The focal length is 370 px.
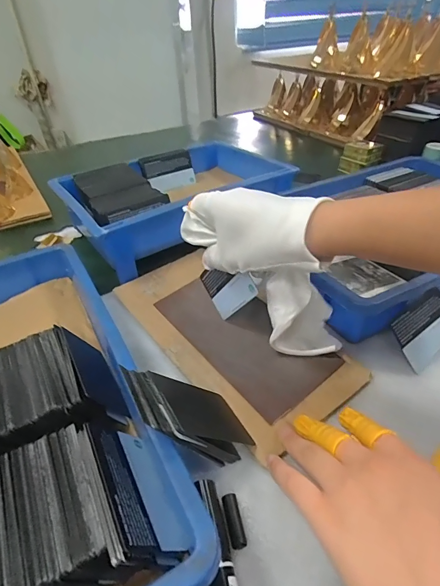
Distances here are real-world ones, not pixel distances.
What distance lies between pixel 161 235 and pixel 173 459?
11.44 inches

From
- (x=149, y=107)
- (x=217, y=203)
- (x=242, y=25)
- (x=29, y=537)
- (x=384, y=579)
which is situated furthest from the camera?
(x=242, y=25)

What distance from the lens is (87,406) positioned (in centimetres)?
26.3

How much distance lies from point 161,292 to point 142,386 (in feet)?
0.673

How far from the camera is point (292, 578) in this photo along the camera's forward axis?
0.707 feet

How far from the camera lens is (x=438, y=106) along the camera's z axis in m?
0.704

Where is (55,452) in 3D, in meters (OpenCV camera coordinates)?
(-0.103, 0.100, 0.229)

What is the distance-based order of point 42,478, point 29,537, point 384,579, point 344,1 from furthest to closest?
point 344,1 > point 42,478 > point 29,537 > point 384,579

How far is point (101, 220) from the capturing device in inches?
16.87

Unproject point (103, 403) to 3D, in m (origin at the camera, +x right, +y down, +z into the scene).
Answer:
(-0.089, 0.084, 0.279)

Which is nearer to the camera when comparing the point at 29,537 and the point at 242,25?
the point at 29,537

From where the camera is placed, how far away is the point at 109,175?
530 millimetres

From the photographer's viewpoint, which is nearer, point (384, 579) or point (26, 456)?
point (384, 579)

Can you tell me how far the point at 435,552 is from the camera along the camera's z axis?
0.163 meters

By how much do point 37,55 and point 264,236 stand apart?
5.120 ft

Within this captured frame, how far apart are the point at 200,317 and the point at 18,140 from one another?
1394 millimetres

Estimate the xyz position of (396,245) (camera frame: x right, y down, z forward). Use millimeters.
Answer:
(121, -32, 253)

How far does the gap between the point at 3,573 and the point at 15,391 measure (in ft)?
0.382

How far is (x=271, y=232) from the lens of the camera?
0.265 m

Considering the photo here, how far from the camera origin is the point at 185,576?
6.71 inches

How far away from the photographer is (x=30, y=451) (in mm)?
229

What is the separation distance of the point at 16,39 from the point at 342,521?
173.0cm

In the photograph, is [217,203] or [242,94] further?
[242,94]
